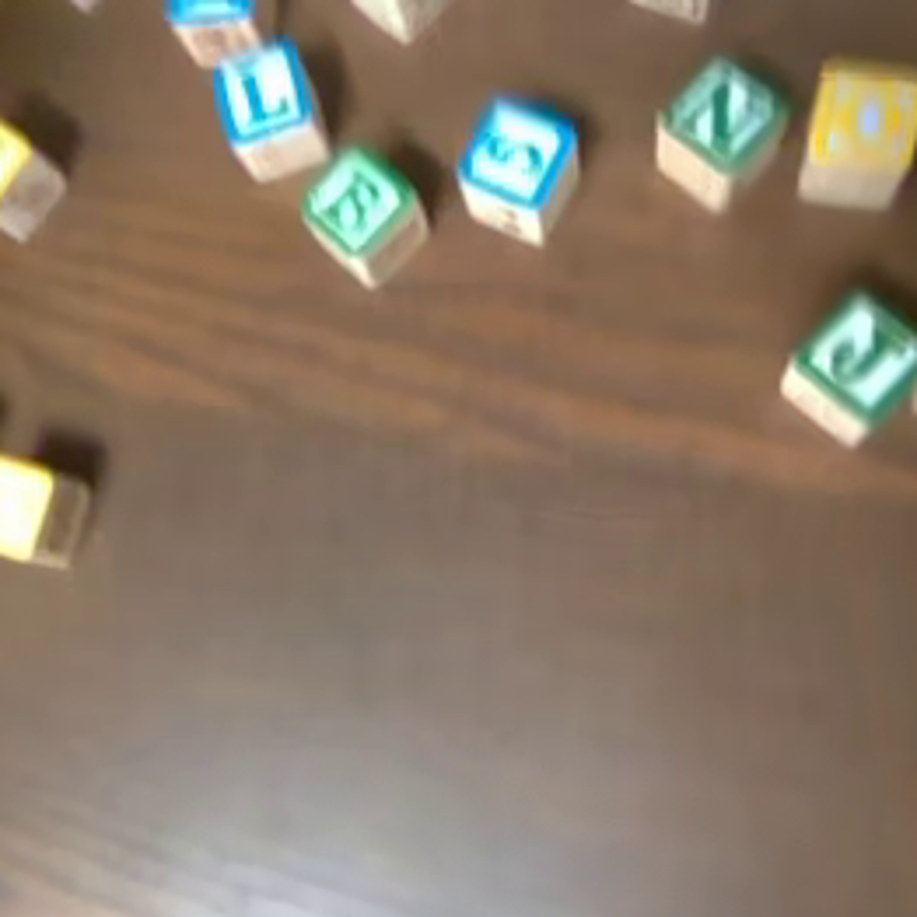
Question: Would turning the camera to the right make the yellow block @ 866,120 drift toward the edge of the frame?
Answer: No.

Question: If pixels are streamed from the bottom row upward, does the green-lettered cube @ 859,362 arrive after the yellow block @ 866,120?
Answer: No.

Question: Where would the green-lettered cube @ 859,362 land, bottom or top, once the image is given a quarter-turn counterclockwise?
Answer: Top.

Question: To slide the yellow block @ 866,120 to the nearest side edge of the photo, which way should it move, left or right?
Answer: Right.

